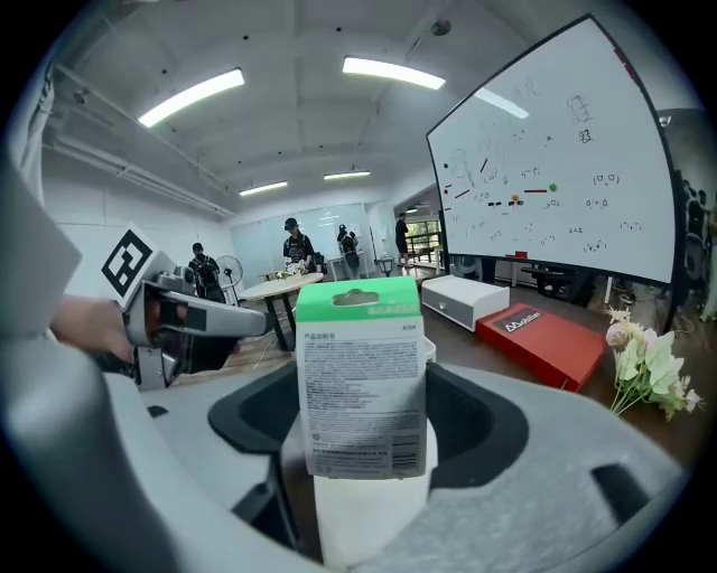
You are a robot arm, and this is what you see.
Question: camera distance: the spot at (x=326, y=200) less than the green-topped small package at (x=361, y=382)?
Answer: No

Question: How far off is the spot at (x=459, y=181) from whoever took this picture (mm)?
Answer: Roughly 831 millimetres

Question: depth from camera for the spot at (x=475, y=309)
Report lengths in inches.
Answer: Roughly 14 inches

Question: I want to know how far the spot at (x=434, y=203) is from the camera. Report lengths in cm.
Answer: Roughly 441 centimetres

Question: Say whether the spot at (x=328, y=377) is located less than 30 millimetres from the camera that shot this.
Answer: No

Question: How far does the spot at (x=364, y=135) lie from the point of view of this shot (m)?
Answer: Roughly 3.43 metres

